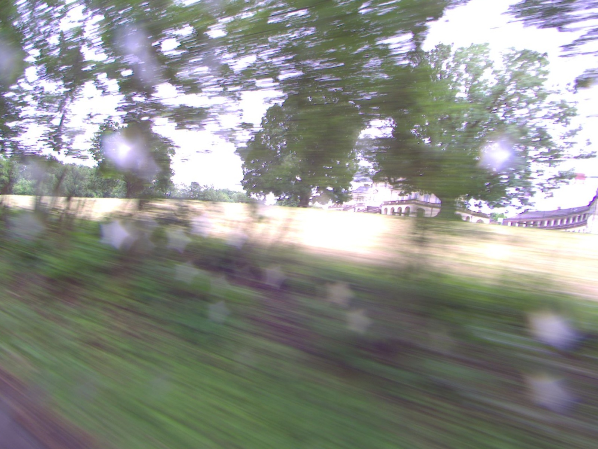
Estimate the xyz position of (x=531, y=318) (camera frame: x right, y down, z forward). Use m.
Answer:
(3.24, 1.27, 5.24)

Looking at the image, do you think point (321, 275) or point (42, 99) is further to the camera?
point (42, 99)

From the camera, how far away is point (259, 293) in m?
5.86

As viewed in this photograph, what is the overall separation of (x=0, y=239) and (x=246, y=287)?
6.86 m

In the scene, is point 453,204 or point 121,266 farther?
point 121,266

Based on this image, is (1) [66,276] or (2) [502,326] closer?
(2) [502,326]

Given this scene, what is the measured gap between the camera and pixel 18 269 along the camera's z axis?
283 inches

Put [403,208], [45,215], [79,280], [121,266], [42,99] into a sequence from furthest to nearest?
1. [45,215]
2. [42,99]
3. [121,266]
4. [79,280]
5. [403,208]

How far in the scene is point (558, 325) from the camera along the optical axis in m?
5.00

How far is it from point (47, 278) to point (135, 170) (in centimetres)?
229

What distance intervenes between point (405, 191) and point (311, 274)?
3.88 meters

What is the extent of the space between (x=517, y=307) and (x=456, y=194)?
1.79 metres

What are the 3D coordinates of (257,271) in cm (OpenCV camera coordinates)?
(-82, 88, 715)

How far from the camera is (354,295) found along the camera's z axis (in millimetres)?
5668

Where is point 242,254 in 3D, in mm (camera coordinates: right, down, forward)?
(-1175, 598, 7635)

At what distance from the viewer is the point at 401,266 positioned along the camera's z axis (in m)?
3.78

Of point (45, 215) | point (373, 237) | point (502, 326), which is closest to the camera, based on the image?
point (502, 326)

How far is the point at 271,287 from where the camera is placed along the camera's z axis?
647cm

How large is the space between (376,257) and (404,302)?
21.8 ft

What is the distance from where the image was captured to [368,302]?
483 centimetres

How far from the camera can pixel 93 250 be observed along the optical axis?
20.3 ft

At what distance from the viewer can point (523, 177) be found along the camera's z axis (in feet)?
152

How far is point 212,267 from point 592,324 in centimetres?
608
